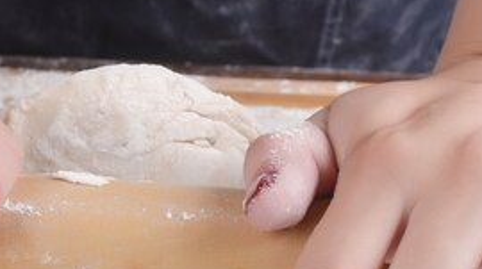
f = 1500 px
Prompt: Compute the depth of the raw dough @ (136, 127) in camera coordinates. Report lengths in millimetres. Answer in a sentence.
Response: That's 444 mm.

